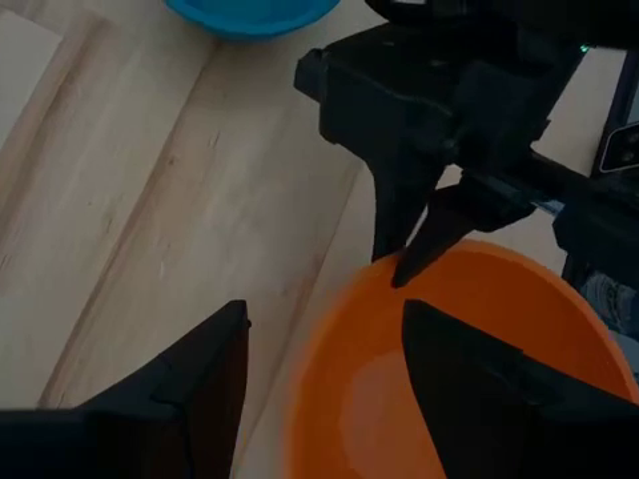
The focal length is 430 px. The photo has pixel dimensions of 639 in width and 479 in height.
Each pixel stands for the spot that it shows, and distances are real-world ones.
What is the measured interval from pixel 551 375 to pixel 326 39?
32.8 cm

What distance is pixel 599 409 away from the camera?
59mm

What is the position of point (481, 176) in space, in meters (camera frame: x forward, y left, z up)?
(0.192, -0.070, 0.027)

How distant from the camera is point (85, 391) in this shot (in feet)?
0.882

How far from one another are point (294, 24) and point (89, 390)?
26.7 cm

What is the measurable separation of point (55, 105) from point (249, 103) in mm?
134

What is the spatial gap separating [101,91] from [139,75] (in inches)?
1.11

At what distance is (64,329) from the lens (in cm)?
27.0

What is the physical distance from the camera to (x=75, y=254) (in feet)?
0.906

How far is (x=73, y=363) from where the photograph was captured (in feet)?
0.882

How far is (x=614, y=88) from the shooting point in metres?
0.416

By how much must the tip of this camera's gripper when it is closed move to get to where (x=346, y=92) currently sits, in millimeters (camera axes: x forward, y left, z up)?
(38, -6, 70)

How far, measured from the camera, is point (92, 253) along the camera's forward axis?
0.916 feet

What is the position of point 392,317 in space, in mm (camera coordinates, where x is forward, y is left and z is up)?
(293, -48, -52)

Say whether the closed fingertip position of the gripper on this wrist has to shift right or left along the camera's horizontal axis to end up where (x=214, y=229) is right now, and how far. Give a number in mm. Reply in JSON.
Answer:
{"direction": "left", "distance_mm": 78}

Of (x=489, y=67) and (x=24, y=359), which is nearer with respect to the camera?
(x=489, y=67)

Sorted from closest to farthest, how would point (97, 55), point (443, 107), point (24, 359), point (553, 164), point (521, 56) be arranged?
point (443, 107) → point (521, 56) → point (553, 164) → point (24, 359) → point (97, 55)

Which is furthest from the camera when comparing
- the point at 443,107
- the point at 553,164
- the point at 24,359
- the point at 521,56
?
the point at 24,359

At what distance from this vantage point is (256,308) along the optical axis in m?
0.305

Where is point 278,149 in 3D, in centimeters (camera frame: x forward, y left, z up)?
(32.2, 3.1, 6.7)

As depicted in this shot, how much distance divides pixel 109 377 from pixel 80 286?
0.207 ft

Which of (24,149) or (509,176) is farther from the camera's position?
(24,149)

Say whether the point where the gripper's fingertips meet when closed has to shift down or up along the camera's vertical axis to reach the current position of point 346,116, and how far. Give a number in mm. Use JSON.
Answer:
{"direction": "up", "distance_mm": 63}

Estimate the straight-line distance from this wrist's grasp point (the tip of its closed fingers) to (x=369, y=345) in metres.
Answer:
0.205

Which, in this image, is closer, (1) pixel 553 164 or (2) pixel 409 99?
(2) pixel 409 99

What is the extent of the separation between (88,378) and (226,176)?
0.542ft

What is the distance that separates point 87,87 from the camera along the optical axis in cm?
28.9
